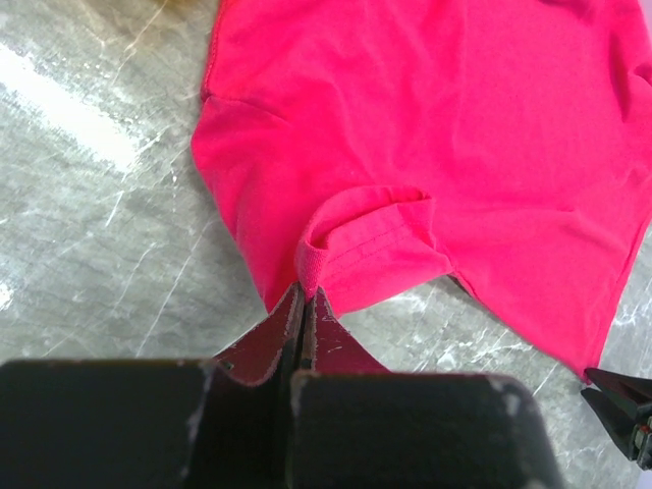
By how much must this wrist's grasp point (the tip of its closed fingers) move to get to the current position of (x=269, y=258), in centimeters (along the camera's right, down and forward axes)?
(-2.2, -1.2, 5.6)

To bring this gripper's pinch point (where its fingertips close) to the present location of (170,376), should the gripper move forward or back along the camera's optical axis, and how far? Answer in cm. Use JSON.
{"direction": "back", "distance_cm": 11.6}

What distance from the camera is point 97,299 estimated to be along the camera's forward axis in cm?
20.9

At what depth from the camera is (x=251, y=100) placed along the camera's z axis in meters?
0.229

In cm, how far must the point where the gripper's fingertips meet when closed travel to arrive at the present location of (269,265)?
6.0

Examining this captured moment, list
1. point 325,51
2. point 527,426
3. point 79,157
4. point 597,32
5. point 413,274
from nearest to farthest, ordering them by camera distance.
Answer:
point 527,426 → point 79,157 → point 325,51 → point 413,274 → point 597,32

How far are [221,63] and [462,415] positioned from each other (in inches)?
9.27

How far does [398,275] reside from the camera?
28.3 cm

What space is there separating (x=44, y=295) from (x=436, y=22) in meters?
0.314

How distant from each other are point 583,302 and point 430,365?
0.243m

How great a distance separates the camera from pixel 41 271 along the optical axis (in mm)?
195

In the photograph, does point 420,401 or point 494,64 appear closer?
point 420,401

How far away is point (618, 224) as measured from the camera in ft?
1.610

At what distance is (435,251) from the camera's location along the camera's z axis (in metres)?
0.312

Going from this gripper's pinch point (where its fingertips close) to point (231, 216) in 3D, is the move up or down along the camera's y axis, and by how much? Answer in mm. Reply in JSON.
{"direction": "up", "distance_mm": 35}

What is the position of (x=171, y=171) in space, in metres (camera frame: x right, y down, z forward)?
(-0.085, -0.042, 0.221)

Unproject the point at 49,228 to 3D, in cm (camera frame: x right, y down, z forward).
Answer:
(-13.6, -0.9, 19.4)

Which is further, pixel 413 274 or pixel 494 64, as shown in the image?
pixel 494 64

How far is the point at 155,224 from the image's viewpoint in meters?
0.220

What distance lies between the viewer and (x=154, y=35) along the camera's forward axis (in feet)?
0.685

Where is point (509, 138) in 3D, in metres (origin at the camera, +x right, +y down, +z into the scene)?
(0.171, -0.101, 0.366)

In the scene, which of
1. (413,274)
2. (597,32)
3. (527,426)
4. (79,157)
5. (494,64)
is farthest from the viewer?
(597,32)

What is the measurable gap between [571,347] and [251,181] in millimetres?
439

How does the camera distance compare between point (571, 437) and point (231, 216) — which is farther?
point (571, 437)

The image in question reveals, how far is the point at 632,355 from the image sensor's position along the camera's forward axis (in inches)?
22.95

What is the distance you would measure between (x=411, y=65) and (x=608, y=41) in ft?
0.985

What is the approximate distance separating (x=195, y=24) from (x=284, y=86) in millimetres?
58
